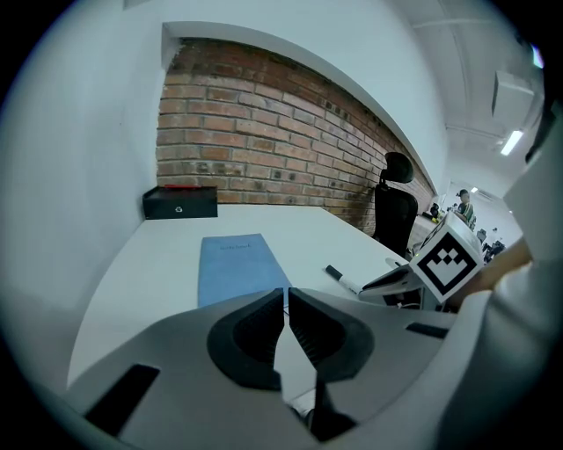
- Give an estimate of the distance between the notebook located at [234, 268] and the surface at [159, 221]. Use a full sentence.
- Measured in 3D, the distance from the notebook located at [234, 268] to the surface at [159, 221] is 31.5 centimeters.
- Please verify whether the lens is less than 40 centimeters from the notebook located at [234, 268].
- Yep.
- Could you tell me how far apart the surface at [311, 267] and the surface at [168, 228] really are? Use a full sentence.
- The estimated distance from the surface at [168, 228] to the surface at [311, 267] is 39.8 centimeters.
- Range to the surface at [308, 286]? Use a full sentence.
- The range from the camera to the surface at [308, 286] is 23.5 centimeters.
- In the actual world, the surface at [214, 185] is how far from the surface at [209, 117]? Use a full sentence.
- The surface at [214, 185] and the surface at [209, 117] are 26.5 centimeters apart.
- How much distance separates the camera from the surface at [209, 117]? Use a full sentence.
- The surface at [209, 117] appears at a camera distance of 37.8 centimeters.
- depth check: the surface at [168, 228] beyond the surface at [214, 185]?
- Nope.
